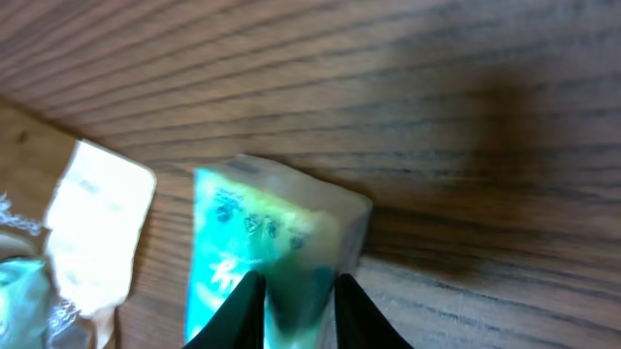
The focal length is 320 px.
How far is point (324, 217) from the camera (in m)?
0.083
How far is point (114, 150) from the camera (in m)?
0.150
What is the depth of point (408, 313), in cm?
10.5
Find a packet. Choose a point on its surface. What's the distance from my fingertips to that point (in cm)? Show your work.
Where the fingertips would meet: at (307, 288), depth ≈ 9.5 cm
Packet: at (281, 221), depth ≈ 8.5 cm
Forward = object depth - fingertip depth = 8.5 - 9.5 = -1.0 cm
Right of the fingertips ≈ -0.7 cm
Down from the fingertips ≈ -2.2 cm
Straight-line distance = √(forward² + right² + down²) = √((-1.0)² + (-0.7)² + (-2.2)²) = 2.5 cm
